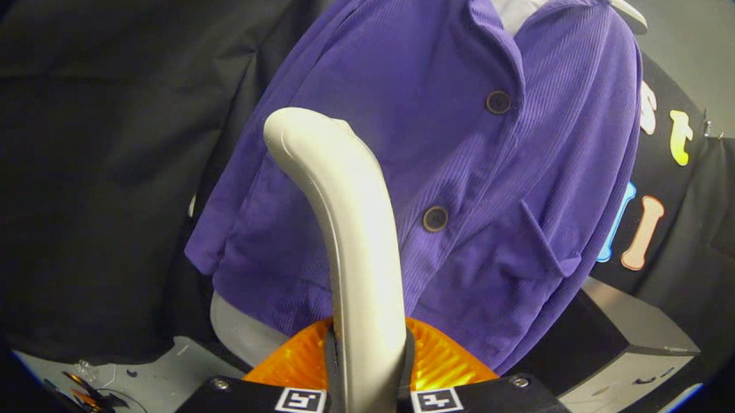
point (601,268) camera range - 67.1cm
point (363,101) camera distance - 23.6cm
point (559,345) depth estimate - 31.8cm
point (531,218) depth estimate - 20.3cm
